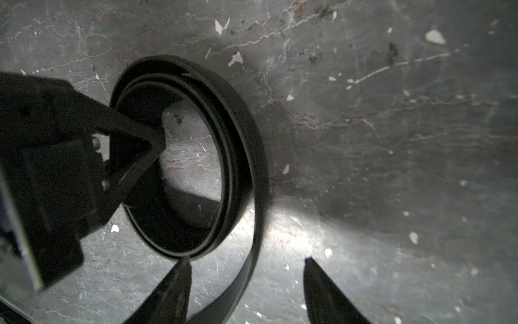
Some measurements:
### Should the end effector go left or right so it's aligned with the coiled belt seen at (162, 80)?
left

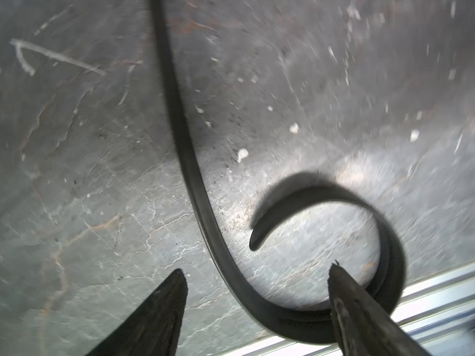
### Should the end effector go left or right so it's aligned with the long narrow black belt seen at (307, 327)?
right

